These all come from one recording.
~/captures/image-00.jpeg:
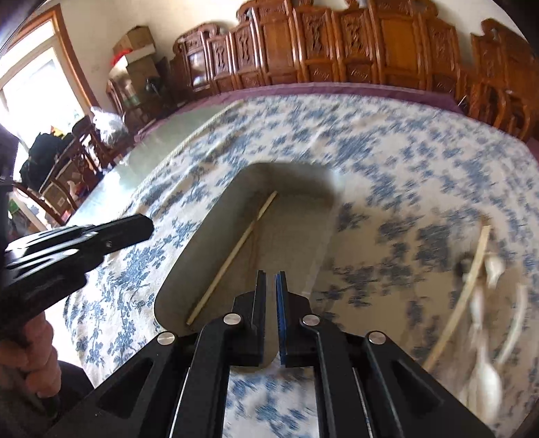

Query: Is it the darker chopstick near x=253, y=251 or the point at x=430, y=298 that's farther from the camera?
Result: the darker chopstick near x=253, y=251
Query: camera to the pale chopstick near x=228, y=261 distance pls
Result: 232 millimetres
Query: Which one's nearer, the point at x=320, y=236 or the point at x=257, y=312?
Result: the point at x=257, y=312
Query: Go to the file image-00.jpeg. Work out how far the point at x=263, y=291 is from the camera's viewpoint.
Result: 102 millimetres
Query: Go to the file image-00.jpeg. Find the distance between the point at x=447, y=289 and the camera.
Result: 143 millimetres
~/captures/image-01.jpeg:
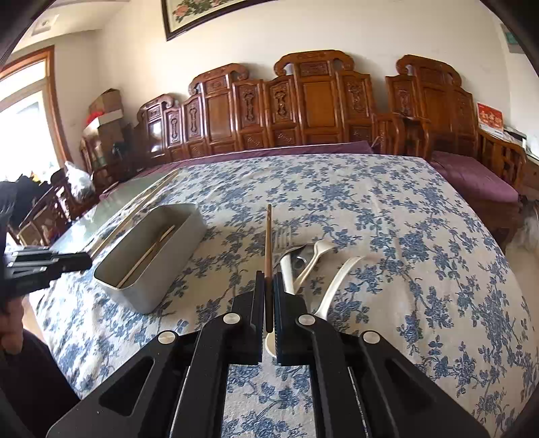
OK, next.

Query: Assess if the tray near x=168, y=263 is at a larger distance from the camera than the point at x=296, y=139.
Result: no
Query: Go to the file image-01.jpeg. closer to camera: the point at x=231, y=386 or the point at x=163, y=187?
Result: the point at x=231, y=386
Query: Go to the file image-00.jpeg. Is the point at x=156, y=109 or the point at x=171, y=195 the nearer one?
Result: the point at x=171, y=195
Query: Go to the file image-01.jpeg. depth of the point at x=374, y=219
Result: 320 millimetres
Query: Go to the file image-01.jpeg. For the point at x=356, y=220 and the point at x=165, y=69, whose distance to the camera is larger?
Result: the point at x=165, y=69
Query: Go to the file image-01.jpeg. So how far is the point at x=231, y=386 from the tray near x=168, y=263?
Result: 188 millimetres
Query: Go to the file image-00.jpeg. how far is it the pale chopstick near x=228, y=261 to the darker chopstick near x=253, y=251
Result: 31 millimetres
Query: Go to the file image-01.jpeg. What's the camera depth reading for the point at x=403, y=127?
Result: 562 millimetres
